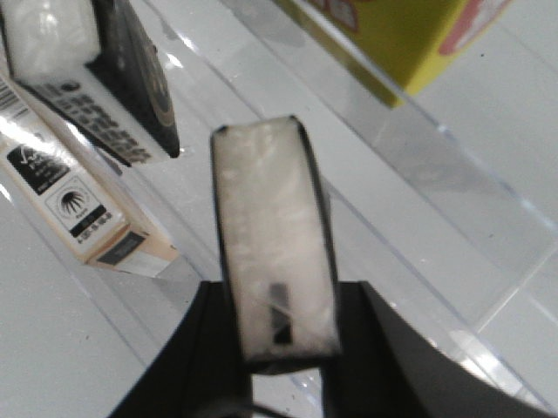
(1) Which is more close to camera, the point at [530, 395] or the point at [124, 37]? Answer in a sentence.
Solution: Comparing the point at [530, 395] and the point at [124, 37], the smaller distance from the camera belongs to the point at [124, 37].
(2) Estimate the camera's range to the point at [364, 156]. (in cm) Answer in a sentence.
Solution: The camera is separated from the point at [364, 156] by 25.7cm.
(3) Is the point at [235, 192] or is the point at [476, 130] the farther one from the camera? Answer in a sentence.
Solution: Ranking the point at [235, 192] and the point at [476, 130] by depth, the farther comes out as the point at [476, 130].
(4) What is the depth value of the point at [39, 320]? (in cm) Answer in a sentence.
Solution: From the viewpoint of this photo, the point at [39, 320] is 23.5cm away.
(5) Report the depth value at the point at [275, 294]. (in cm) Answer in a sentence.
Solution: The distance between the lens and the point at [275, 294] is 8.3cm.
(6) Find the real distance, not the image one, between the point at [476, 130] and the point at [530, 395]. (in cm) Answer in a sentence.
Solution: The real-world distance between the point at [476, 130] and the point at [530, 395] is approximately 14.9cm.
